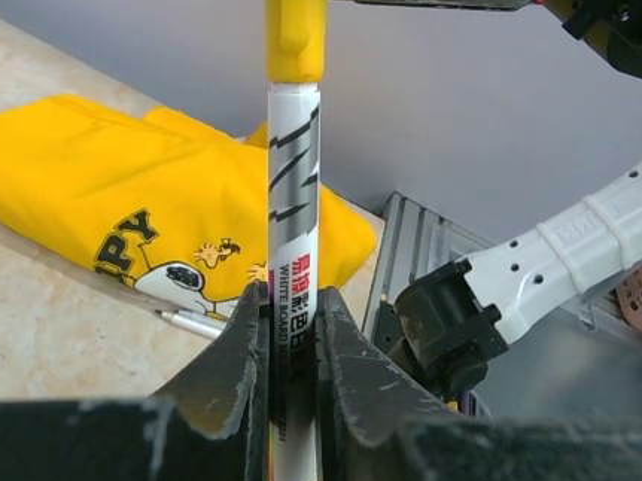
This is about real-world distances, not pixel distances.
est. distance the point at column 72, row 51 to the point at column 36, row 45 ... 2.5 inches
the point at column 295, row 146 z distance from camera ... 4.2 inches
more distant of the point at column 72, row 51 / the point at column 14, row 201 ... the point at column 72, row 51
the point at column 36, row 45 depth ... 27.1 inches
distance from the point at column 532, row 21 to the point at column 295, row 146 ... 24.2 inches
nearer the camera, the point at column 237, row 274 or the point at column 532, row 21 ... the point at column 237, row 274
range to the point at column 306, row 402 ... 5.1 inches
